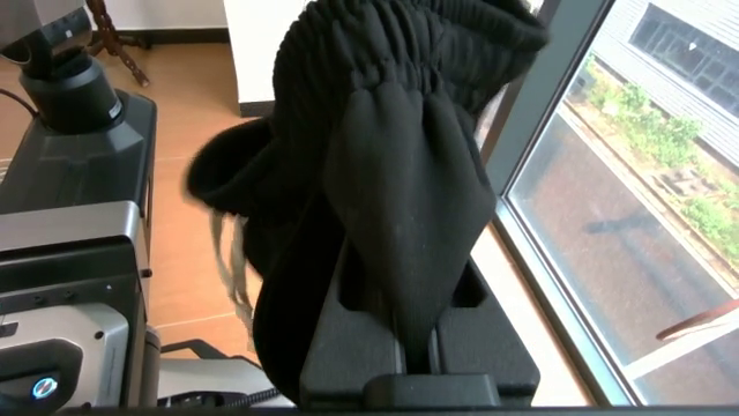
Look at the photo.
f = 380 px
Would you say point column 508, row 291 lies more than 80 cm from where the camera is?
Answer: Yep
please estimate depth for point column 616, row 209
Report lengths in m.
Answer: Somewhere near 1.093 m.
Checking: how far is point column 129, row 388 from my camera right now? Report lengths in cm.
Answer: Its depth is about 32.5 cm.
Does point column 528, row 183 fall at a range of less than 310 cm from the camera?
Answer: Yep
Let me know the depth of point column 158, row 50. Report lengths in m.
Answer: Somewhere near 2.191 m.
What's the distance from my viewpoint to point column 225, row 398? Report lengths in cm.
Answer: Roughly 82.6 cm.
